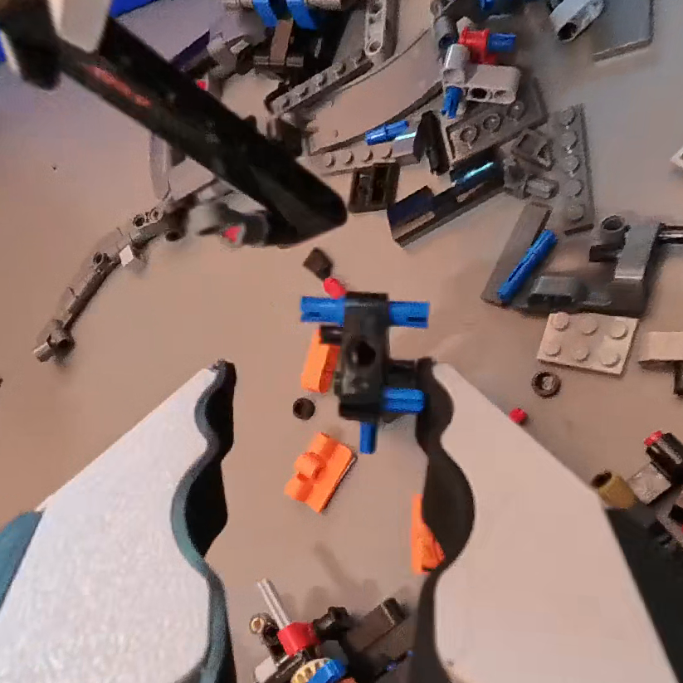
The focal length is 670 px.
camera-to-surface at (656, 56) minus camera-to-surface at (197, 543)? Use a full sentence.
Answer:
In this image, the surface at (656, 56) is behind the surface at (197, 543) by roughly 4.6 inches.
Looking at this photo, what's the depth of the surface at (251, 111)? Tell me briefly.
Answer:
The surface at (251, 111) sits 11.7 inches from the camera.
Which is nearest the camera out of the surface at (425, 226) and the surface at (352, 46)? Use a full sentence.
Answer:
The nearer to the camera, of the surface at (425, 226) and the surface at (352, 46), is the surface at (425, 226).
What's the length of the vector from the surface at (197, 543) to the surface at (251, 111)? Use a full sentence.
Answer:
The 3D distance between the surface at (197, 543) and the surface at (251, 111) comes to 9.2 inches.
